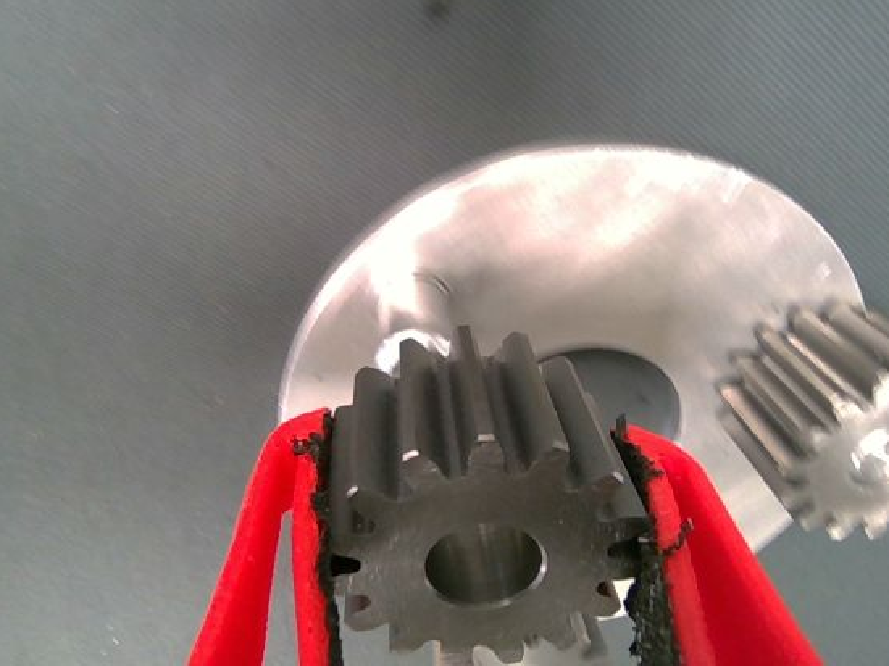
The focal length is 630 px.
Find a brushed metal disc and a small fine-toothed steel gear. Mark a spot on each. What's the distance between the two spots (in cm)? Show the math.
Brushed metal disc: pixel (652, 253), depth: about 12.7 cm
Small fine-toothed steel gear: pixel (488, 511), depth: about 7.6 cm
Difference across the image: about 5.2 cm
Depth difference = 12.7 - 7.6 = 5.1 cm
Distance = sqrt(difference across the image^2 + depth difference^2) = sqrt(5.2^2 + 5.1^2) = 7.3 cm
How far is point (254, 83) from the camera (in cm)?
11.8
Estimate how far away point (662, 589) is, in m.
0.073
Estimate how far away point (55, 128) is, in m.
0.119
